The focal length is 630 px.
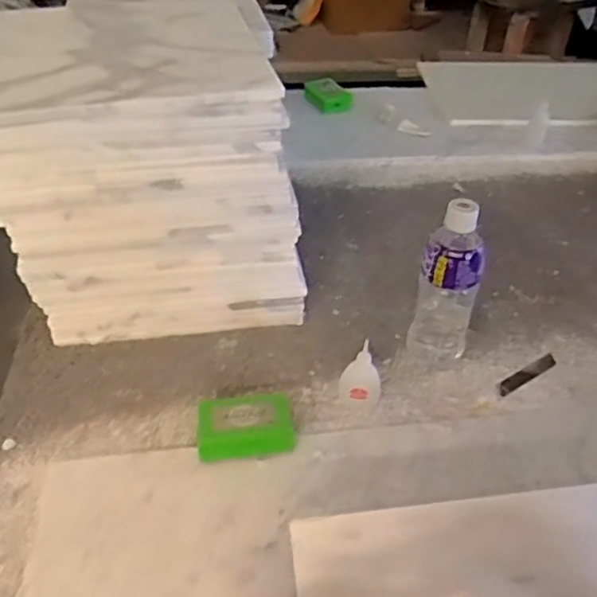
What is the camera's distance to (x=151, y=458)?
24.31 inches

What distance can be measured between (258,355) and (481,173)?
557mm

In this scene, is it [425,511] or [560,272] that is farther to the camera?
[560,272]

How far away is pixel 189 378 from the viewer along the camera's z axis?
0.726 m

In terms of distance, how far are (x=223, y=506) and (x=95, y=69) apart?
0.453 m

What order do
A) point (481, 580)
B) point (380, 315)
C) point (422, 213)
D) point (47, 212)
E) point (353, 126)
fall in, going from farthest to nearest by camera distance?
1. point (353, 126)
2. point (422, 213)
3. point (380, 315)
4. point (47, 212)
5. point (481, 580)

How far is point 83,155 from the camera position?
61.1cm

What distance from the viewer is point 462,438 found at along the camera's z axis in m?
0.649

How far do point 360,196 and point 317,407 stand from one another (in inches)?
17.41

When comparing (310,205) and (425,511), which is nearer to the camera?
(425,511)

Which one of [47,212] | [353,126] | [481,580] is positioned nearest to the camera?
[481,580]

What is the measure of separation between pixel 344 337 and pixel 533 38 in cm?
215.4

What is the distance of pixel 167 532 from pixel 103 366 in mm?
244

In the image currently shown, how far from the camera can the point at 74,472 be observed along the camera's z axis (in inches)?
24.17

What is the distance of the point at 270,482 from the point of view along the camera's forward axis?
60.4cm

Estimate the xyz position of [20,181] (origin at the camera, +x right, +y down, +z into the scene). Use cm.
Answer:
(-27.5, -11.6, 61.8)

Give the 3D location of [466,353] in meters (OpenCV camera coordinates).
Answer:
(0.201, 0.065, 0.748)

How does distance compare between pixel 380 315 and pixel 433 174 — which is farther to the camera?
pixel 433 174

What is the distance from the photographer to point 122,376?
72.7cm

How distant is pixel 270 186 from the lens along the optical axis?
665mm

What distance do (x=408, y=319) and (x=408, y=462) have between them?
8.73 inches

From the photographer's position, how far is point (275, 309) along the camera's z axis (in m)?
0.773

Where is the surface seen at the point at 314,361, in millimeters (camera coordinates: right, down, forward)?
(19, 76, 752)
